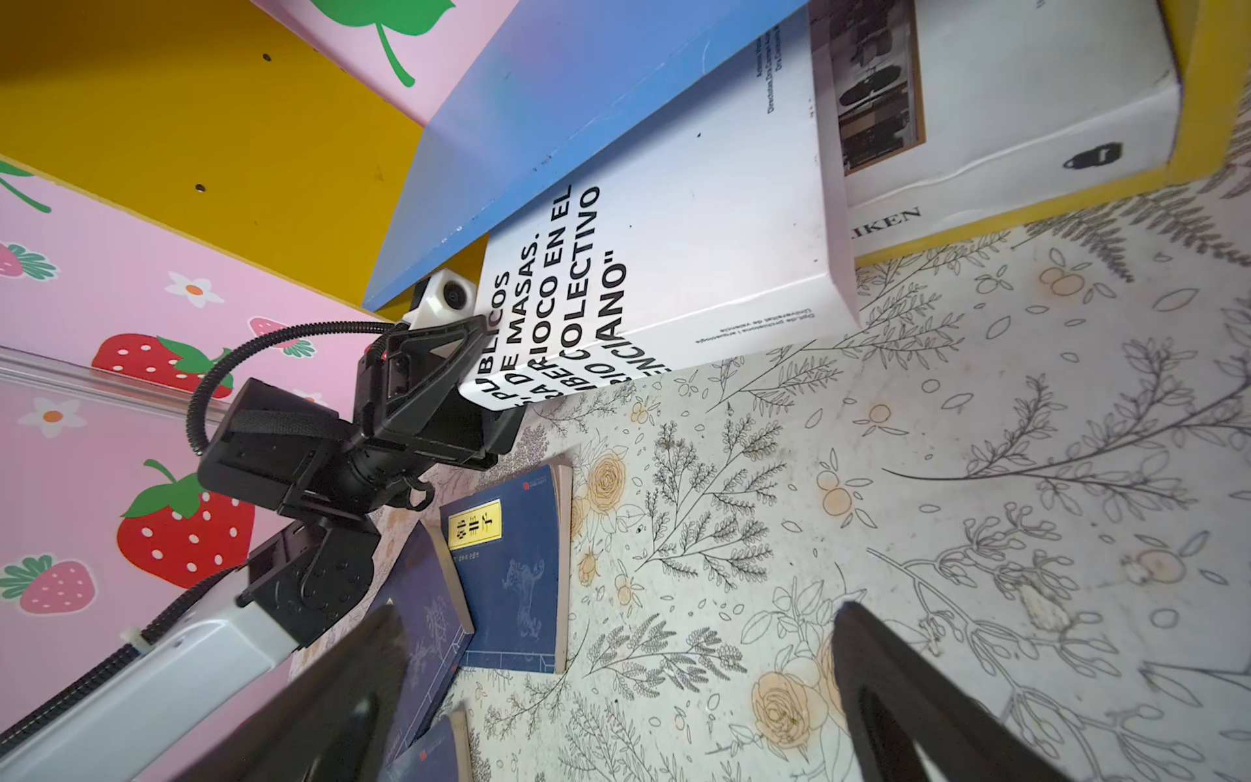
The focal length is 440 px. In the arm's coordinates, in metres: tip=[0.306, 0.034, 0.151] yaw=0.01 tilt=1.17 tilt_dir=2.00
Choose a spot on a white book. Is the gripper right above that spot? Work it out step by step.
White book: pixel (677, 224)
Spot straight below the gripper: (851, 643)
Error right in the picture ≈ 0.006 m (measured in the arm's xy plane; from this camera angle, the point appears left of the landing spot)
Error up in the picture ≈ 0.139 m
Picture right, in the arm's axes = (cos(yaw), sin(yaw)) = (cos(0.01), sin(0.01)) = (1.000, 0.010)
Picture up, in the arm's axes = (-sin(yaw), cos(yaw)) = (-0.010, 1.000)
Move = error right × picture right + error up × picture up = 0.006 × (1.000, 0.010) + 0.139 × (-0.010, 1.000) = (0.005, 0.139) m
Target = tip + move = (0.306, 0.034) + (0.005, 0.139) = (0.311, 0.173) m
Distance to move = √(0.005² + 0.139²) = 0.139 m
Lined up (within 0.02 m)? 0.139 ≥ 0.02, so no
